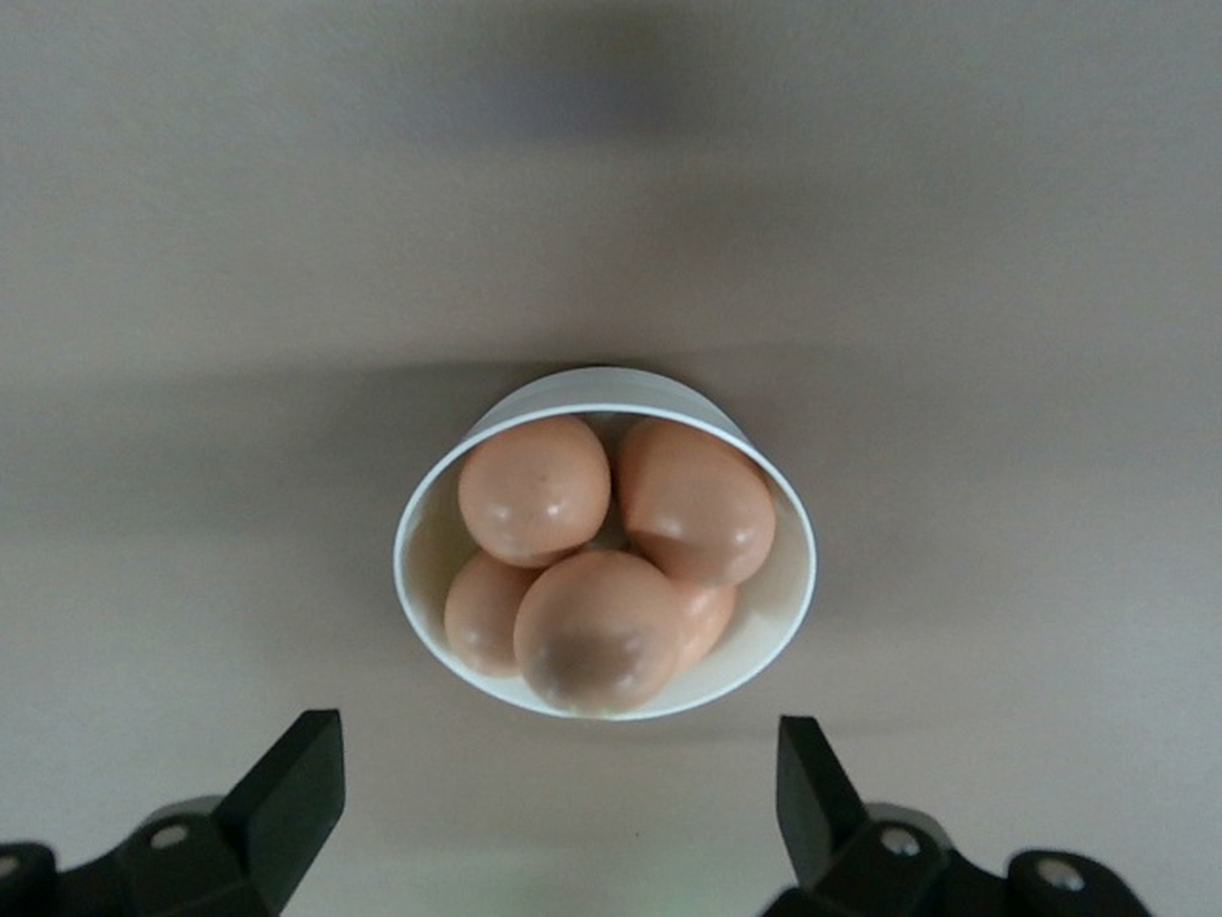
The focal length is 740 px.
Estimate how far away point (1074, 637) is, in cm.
29.8
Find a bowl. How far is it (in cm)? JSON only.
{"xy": [608, 396], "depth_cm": 19.5}
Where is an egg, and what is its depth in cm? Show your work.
Position in the image: (531, 482)
Edges: (469, 526), (605, 458)
Size in the image = √((605 - 469)² + (526 - 458)²) = 152 px
Actual size ≈ 4.1 cm
Depth = focal length · actual size / size in the image = 740 · 4.1 / 152 = 20.0 cm
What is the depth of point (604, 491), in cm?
20.4
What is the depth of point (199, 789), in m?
0.346
